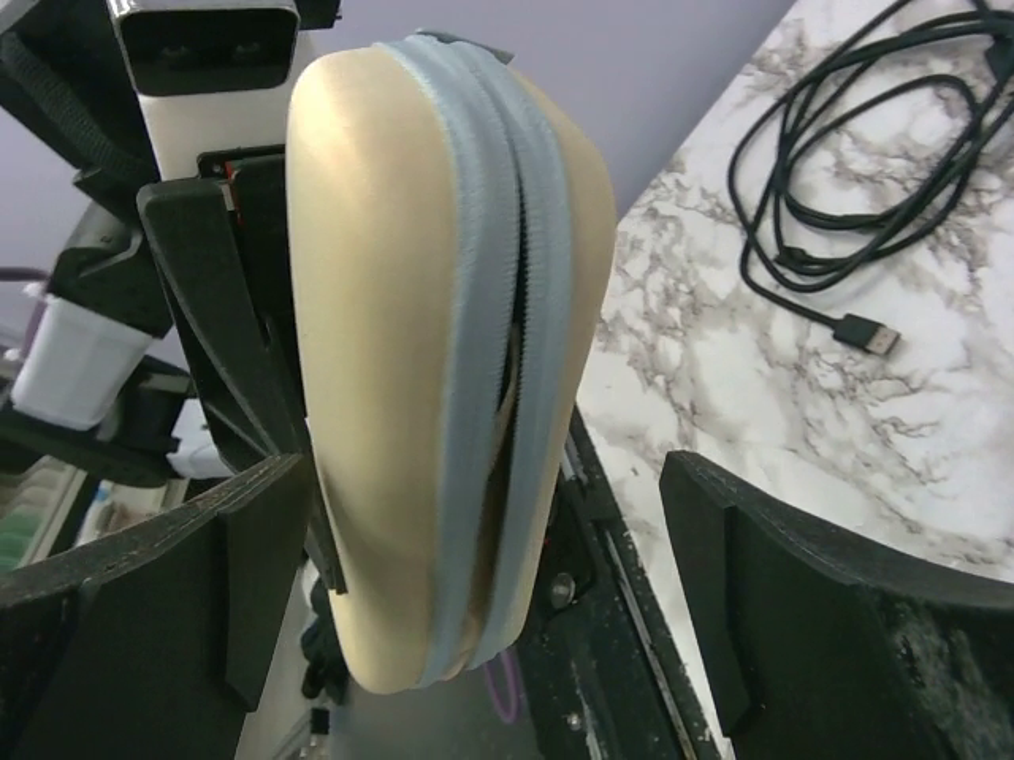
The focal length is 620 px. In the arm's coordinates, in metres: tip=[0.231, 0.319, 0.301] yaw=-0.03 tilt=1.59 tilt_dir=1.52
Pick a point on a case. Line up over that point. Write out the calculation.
Case: pixel (398, 364)
Going straight down, the gripper lands at: (485, 465)
Offset right in the picture: about 0.032 m (measured in the arm's xy plane; from this camera angle, the point appears left of the landing spot)
Offset up in the picture: about -0.015 m (measured in the arm's xy plane; from this camera angle, the point appears above the landing spot)
Picture right, in the arm's axes = (cos(yaw), sin(yaw)) = (cos(-0.03), sin(-0.03)) = (1.000, -0.030)
Picture up, in the arm's axes = (-sin(yaw), cos(yaw)) = (0.030, 1.000)
Move = offset right * picture right + offset up * picture up = 0.032 * (1.000, -0.030) + (-0.015) * (0.030, 1.000) = (0.032, -0.016) m
New position = tip + move = (0.231, 0.319) + (0.032, -0.016) = (0.263, 0.303) m
Length of the move = sqrt(0.032^2 + (-0.016)^2) = 0.036 m
Lined up before moving (within 0.02 m)? 0.036 >= 0.02, so no
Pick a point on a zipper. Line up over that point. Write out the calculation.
Zipper: pixel (514, 364)
Going straight down, the gripper lands at: (485, 465)
Offset right in the picture: about 0.041 m
Offset up in the picture: about -0.011 m (measured in the arm's xy plane; from this camera angle, the point appears above the landing spot)
Picture right, in the arm's axes = (cos(yaw), sin(yaw)) = (cos(-0.03), sin(-0.03)) = (1.000, -0.030)
Picture up, in the arm's axes = (-sin(yaw), cos(yaw)) = (0.030, 1.000)
Move = offset right * picture right + offset up * picture up = 0.041 * (1.000, -0.030) + (-0.011) * (0.030, 1.000) = (0.041, -0.012) m
New position = tip + move = (0.231, 0.319) + (0.041, -0.012) = (0.272, 0.307) m
Length of the move = sqrt(0.041^2 + (-0.012)^2) = 0.043 m
Lined up before moving (within 0.02 m)? 0.043 >= 0.02, so no
